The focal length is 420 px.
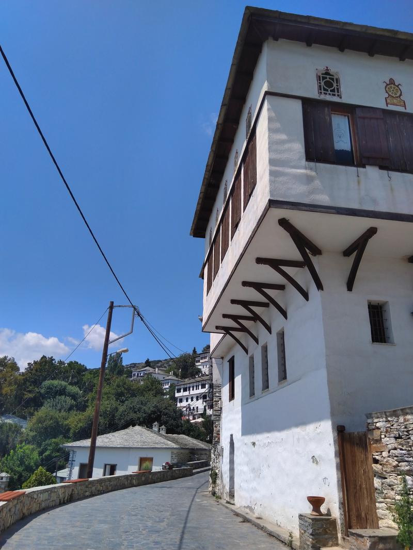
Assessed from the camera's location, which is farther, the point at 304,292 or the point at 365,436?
the point at 304,292

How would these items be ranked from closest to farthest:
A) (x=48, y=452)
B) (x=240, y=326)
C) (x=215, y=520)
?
(x=215, y=520) → (x=240, y=326) → (x=48, y=452)

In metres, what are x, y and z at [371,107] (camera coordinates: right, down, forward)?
(3.54, -3.58, 9.04)

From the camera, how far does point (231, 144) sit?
1302cm

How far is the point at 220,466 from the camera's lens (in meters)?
17.6

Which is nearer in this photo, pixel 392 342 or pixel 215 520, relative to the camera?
pixel 392 342

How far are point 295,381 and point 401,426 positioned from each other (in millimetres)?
3319

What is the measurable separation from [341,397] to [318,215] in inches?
132

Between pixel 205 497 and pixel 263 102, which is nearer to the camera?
pixel 263 102

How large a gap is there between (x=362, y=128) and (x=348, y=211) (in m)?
2.18

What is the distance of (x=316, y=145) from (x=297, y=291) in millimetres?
3235

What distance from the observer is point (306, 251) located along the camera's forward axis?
8750 mm

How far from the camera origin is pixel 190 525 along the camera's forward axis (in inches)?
404

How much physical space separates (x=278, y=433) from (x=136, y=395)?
68652 mm

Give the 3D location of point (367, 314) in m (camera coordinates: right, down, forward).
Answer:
(3.25, 0.80, 8.56)

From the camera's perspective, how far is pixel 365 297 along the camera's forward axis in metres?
8.73

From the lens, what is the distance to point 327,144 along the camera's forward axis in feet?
27.9

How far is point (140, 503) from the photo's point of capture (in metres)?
14.4

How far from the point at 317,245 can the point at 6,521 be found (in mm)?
8313

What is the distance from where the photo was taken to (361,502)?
675 cm

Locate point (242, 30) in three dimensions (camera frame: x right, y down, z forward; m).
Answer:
(0.79, -5.33, 9.19)

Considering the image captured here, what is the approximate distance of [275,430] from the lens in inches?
409

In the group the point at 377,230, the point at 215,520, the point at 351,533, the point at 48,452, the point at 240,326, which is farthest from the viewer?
the point at 48,452
